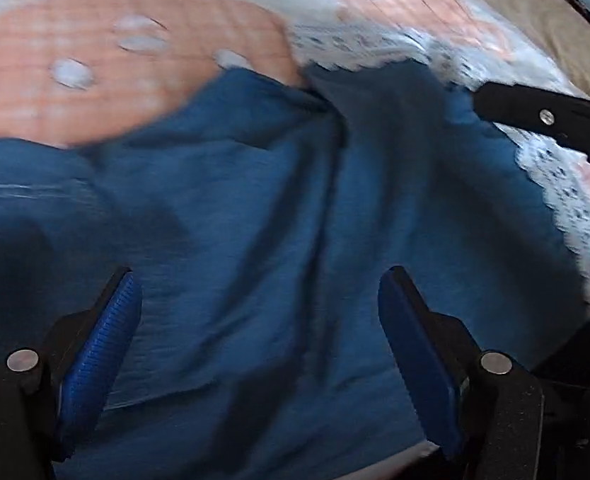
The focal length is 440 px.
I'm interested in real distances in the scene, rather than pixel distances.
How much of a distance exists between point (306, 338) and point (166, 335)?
0.194 ft

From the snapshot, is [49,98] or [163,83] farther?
[163,83]

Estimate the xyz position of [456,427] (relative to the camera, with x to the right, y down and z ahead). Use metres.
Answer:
(0.029, 0.034, 0.069)

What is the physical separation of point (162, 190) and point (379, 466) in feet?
0.55

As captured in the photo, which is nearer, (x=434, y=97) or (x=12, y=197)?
(x=12, y=197)

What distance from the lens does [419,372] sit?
88 millimetres

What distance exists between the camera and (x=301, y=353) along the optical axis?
0.597 ft

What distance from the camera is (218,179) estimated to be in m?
0.20

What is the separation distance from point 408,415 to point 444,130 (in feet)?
0.61

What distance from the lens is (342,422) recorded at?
0.582 feet

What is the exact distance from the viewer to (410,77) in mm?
287

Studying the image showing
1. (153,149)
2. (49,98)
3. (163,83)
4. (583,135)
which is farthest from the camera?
(163,83)

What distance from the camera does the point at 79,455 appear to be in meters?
0.13

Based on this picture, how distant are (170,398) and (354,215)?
12.0 centimetres

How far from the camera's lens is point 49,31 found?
254mm

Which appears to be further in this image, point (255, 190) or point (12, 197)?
point (255, 190)

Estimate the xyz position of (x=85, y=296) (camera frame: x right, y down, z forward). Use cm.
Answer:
(-8.1, 2.5, 15.6)

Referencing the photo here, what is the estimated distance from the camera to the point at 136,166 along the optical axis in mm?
181

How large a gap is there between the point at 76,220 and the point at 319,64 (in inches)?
8.22

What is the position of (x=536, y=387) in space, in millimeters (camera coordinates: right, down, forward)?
(46, 29, 70)

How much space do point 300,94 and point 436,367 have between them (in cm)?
20.1

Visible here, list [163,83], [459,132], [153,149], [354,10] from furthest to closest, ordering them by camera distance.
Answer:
[354,10] > [459,132] > [163,83] > [153,149]

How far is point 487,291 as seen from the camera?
9.25 inches
